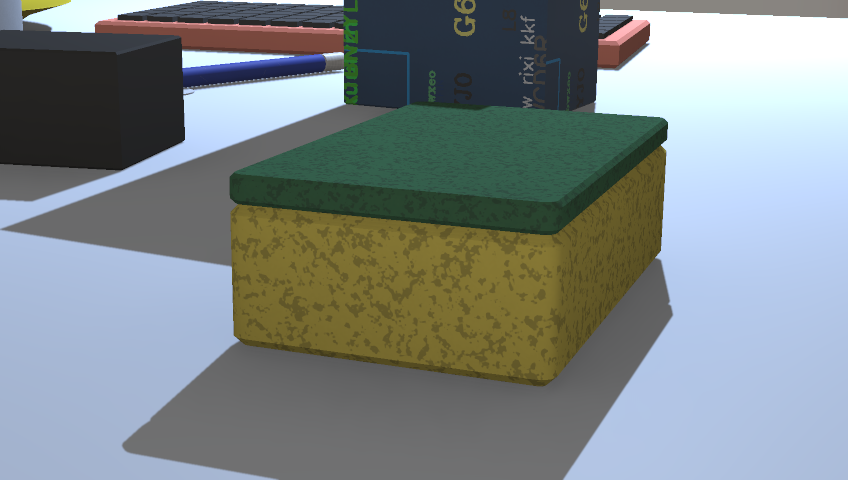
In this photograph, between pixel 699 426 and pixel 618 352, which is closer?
pixel 699 426

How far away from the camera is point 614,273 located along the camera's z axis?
28.5cm

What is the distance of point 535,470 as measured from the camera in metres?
0.211

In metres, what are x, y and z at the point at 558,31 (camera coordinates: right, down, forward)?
(0.053, -0.083, 0.532)

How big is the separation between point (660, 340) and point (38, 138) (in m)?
0.242

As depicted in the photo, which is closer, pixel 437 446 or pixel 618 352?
pixel 437 446

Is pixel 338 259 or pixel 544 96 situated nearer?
pixel 338 259

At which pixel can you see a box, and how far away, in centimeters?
(89, 98), 42.7 centimeters

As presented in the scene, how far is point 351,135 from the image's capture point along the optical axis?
300 mm

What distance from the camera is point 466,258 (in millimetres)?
244

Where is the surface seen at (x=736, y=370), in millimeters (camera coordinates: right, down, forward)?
(60, 25, 257)

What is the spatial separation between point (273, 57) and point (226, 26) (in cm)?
4.2

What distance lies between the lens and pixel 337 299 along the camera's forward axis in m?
0.256

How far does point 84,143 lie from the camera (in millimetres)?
431

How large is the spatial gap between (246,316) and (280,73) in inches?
15.40

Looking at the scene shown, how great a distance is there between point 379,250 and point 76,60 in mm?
211

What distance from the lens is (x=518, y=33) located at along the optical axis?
1.726ft

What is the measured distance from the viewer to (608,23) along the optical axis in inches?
29.67
